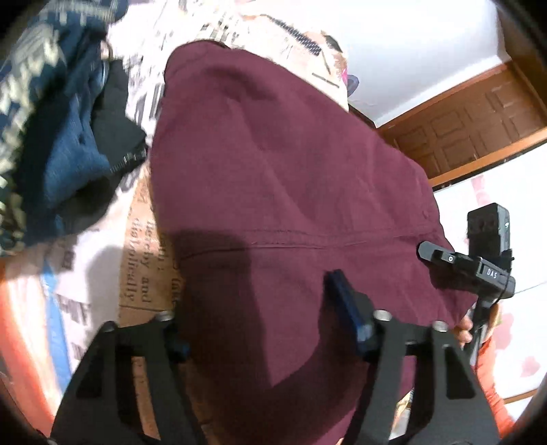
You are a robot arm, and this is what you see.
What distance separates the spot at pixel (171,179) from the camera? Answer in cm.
Roughly 10.4 cm.

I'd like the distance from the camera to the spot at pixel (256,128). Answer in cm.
Depth: 12.8 cm.

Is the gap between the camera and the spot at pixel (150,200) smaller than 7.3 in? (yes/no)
yes

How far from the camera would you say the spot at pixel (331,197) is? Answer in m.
0.135 m from the camera.

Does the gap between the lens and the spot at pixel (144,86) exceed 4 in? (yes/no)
yes

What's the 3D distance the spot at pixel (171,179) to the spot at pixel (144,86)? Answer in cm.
I get 14.3 cm.

